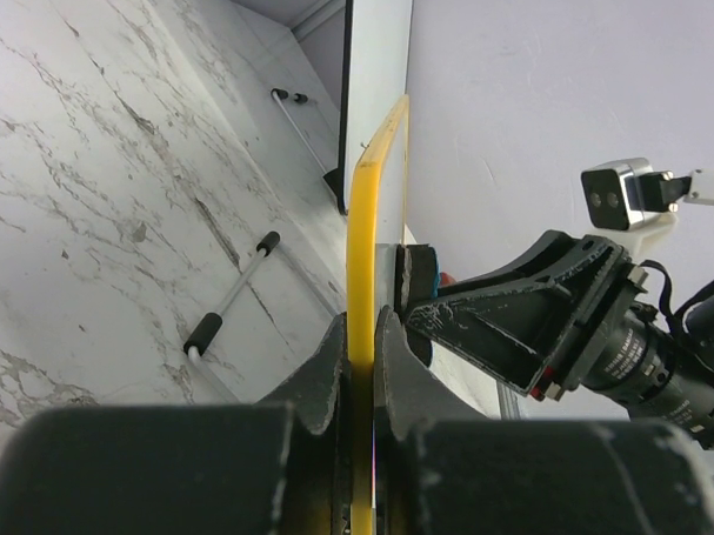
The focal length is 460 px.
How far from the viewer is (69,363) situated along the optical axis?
17.6 cm

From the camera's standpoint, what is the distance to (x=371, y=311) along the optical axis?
10.0 cm

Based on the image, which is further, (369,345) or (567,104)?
(567,104)

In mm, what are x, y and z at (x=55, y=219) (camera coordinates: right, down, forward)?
(-129, -21, 200)

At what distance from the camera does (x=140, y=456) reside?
0.033 meters

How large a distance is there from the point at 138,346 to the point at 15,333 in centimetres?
4.9

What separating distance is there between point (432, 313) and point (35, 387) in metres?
0.183

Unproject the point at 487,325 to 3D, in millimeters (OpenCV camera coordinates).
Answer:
(74, 33, 260)

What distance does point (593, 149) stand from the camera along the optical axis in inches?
29.08

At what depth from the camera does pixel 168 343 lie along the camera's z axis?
22.2 centimetres

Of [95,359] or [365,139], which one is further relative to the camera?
[365,139]

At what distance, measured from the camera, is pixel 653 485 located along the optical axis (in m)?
0.030

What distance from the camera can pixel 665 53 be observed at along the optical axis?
2.190 feet

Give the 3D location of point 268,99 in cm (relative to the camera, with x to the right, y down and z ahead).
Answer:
(-9.5, -18.1, 49.7)

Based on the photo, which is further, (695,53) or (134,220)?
(695,53)

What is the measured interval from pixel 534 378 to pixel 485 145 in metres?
0.597

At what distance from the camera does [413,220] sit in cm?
83.5

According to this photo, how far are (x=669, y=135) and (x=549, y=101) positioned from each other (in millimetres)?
190

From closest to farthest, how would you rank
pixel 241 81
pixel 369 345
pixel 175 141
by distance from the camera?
pixel 369 345, pixel 175 141, pixel 241 81

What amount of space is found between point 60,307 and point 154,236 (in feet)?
0.238

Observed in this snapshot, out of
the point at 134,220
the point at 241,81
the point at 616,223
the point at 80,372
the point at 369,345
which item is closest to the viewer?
the point at 369,345

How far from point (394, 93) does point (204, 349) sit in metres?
0.500

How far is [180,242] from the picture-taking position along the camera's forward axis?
264 mm
